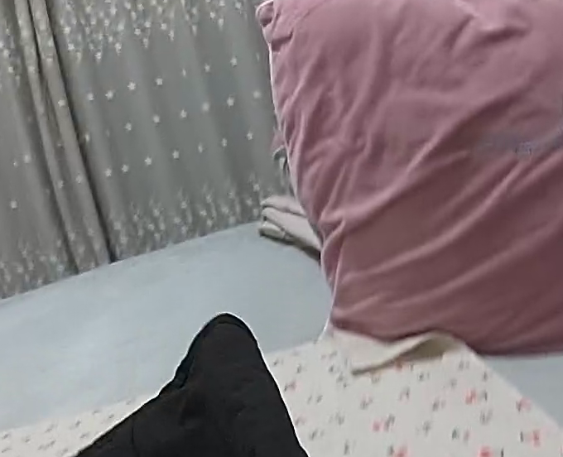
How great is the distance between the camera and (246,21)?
2.395 m

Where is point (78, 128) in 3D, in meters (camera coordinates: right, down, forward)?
(-0.927, -0.505, 2.246)

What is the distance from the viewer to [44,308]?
3.584 ft

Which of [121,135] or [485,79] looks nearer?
[485,79]

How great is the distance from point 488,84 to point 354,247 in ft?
0.699

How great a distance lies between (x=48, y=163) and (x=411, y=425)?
2208 mm

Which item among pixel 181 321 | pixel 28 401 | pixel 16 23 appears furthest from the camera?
pixel 16 23

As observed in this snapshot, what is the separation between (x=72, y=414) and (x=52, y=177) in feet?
6.244

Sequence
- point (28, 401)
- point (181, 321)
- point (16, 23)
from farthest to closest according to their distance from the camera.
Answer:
point (16, 23) → point (181, 321) → point (28, 401)

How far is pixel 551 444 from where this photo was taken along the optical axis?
31.7cm

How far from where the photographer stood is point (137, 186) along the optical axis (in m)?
2.346

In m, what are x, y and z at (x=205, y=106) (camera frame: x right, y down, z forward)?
(-0.351, -0.593, 2.392)

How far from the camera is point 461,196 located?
1.491ft

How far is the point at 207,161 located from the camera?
242.9 centimetres

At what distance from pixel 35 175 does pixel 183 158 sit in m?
0.698

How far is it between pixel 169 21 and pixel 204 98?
0.428 m

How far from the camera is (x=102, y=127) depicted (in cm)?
226.1

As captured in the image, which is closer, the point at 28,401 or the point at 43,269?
the point at 28,401

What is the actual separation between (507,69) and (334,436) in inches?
14.78

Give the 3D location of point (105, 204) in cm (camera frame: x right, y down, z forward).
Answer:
(-81.2, -14.1, 231.1)

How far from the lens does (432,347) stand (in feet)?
1.627

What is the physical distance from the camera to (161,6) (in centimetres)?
226.5

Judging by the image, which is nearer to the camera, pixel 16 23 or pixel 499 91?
pixel 499 91
